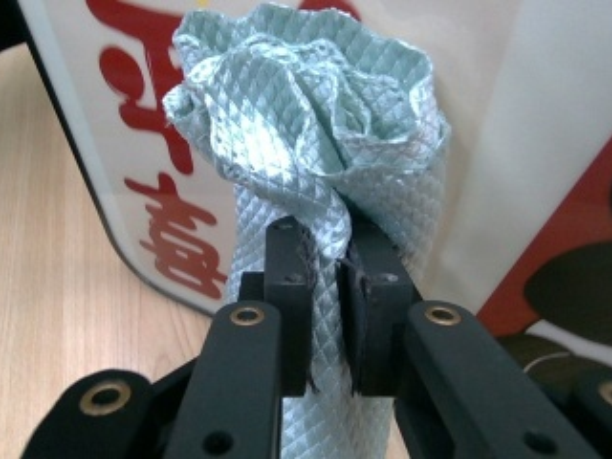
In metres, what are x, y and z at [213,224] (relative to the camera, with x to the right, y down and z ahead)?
(-0.030, -0.002, 0.135)

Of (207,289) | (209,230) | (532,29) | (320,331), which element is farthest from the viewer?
(207,289)

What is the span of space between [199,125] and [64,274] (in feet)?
0.549

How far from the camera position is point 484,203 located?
83 millimetres

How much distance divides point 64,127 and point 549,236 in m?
0.152

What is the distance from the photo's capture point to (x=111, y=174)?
148 millimetres

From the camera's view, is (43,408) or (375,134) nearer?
(375,134)

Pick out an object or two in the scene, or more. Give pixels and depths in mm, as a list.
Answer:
- cloth [331, 115]: 78 mm

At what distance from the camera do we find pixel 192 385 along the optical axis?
0.053 meters

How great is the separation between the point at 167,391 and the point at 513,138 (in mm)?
70

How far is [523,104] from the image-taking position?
6.9 centimetres

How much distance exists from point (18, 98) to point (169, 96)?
28.2 centimetres

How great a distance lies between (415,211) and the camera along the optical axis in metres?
0.081

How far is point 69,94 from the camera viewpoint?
0.429 feet

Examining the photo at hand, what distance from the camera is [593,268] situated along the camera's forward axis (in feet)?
0.262

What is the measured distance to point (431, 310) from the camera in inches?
2.83

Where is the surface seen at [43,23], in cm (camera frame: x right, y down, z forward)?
(-7.7, -6.0, 11.7)

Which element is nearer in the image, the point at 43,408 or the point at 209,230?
the point at 209,230
